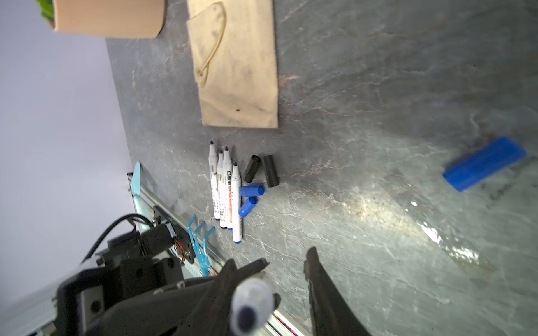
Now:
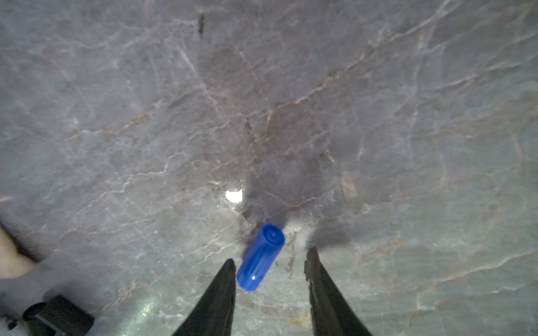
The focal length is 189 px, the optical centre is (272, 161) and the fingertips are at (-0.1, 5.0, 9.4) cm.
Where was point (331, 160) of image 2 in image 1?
out of view
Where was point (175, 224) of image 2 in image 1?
[401, 119]
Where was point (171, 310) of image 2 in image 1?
[340, 197]
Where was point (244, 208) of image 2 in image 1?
[485, 118]
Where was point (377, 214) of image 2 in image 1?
out of view
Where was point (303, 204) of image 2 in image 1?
out of view
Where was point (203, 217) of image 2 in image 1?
[433, 119]
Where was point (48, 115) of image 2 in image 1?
[366, 21]
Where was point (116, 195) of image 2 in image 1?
[371, 85]
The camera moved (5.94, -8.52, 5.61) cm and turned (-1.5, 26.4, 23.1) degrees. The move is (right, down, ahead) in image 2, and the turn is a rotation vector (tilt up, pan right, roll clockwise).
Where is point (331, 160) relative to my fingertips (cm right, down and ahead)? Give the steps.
Same point in image 1: out of view, so can't triangulate
Depth ≈ 8.1 cm
Right of the camera = (x - centre x) × depth / focal length = (331 - 272) × 8.1 / 189 = 2.5 cm
Down from the camera = (y - centre y) × depth / focal length = (160 - 161) × 8.1 / 189 = 0.0 cm
Offset = (right, down, depth) - fingertips = (2.5, 0.0, 8.1) - (-0.1, 5.0, 9.4) = (2.6, -5.0, -1.3) cm
Between the fingers? no
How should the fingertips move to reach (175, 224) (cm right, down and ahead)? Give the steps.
Same point in image 1: (401, 119)
Lens distortion: small
With the camera's turn undone = (401, 119) rotated by (1.5, -26.4, -23.1) degrees = (278, 96)
Disparity in y = 96 - 224 = -128 px
Pixels from centre = 96 - 161 = -65 px
Depth = (focal length × move down - pixels from centre × move ahead) / disparity = (189 × (-8.52) - (-65) × 5.61) / (-128) = (-1610.28 - (-364.65)) / (-128) = -1245.63 / (-128) = 9.7 cm
Right of the camera ≈ -5.0 cm
Down from the camera ≈ 3.0 cm
Offset = (right, down, depth) - fingertips = (-5.0, 3.0, 9.7) - (-0.1, 5.0, 9.4) = (-4.9, -2.0, 0.3) cm
Between the fingers? maybe
